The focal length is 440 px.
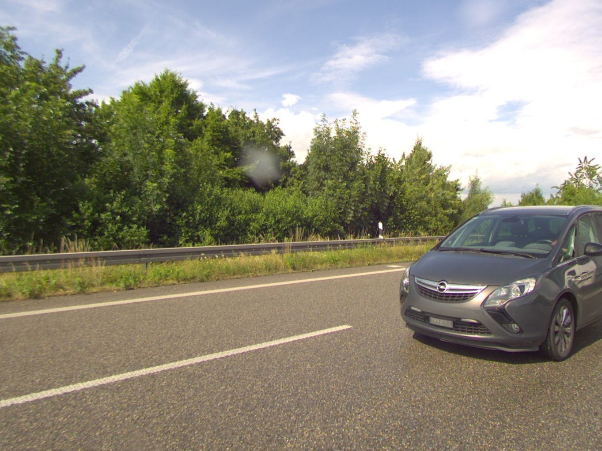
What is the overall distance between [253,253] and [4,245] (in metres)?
6.17

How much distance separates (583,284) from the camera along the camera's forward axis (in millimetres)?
4824

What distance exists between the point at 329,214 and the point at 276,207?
9.05 ft

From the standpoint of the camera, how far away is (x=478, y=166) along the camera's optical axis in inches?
1141

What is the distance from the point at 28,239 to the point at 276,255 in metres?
6.30

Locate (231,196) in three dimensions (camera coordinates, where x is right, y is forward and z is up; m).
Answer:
(-2.36, 14.97, 0.95)

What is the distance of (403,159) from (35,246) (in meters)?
28.0

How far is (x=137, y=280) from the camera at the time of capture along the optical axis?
32.1 ft

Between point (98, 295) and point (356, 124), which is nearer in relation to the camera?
point (98, 295)

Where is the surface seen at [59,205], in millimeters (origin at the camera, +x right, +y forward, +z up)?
(-6655, 12240, 530)

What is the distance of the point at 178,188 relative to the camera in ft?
48.0

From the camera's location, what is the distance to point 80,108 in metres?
18.2

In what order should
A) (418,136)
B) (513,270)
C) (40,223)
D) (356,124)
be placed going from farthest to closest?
(418,136), (356,124), (40,223), (513,270)

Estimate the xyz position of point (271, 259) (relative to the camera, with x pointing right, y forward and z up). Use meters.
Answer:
(-0.80, 12.29, -0.91)

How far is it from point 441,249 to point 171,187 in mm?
10071

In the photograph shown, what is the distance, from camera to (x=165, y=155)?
1366 cm

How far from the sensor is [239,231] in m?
15.2

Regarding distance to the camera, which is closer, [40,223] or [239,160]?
[40,223]

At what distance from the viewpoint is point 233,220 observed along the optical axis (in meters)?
15.4

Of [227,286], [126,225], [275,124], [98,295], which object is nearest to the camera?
[98,295]

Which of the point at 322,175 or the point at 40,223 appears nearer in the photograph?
the point at 40,223

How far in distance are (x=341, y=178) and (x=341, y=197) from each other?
0.79m

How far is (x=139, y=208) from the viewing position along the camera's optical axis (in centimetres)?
1298
